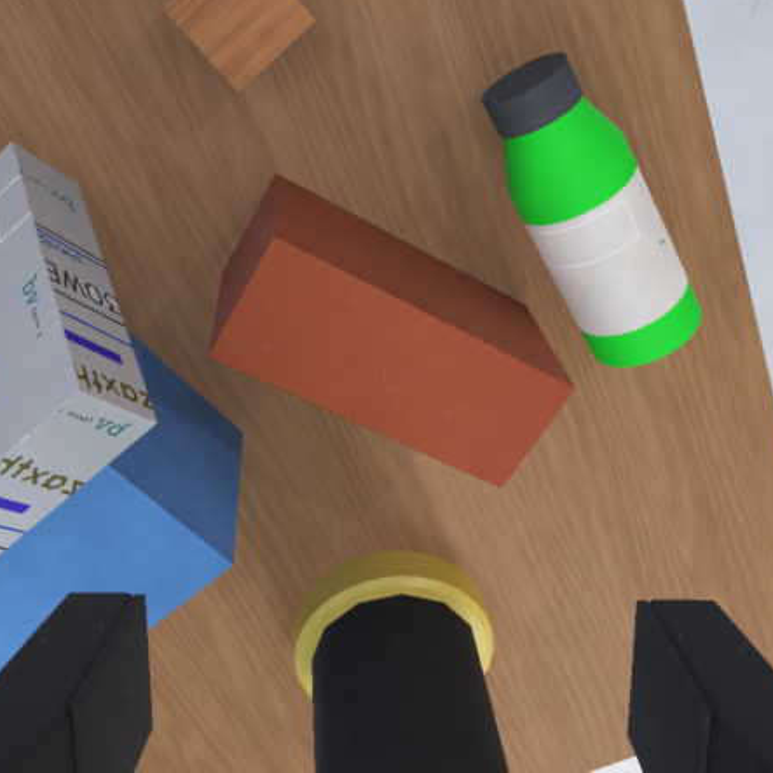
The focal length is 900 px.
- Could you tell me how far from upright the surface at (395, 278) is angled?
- 0 degrees
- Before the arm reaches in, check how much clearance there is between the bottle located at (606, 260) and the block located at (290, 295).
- 13mm
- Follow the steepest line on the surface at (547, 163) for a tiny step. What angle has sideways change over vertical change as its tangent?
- 59 degrees
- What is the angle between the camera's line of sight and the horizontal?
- 61 degrees
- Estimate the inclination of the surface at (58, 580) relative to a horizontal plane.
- 0 degrees
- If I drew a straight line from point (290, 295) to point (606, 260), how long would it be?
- 108mm
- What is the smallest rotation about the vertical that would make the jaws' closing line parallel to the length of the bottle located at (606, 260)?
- 60 degrees
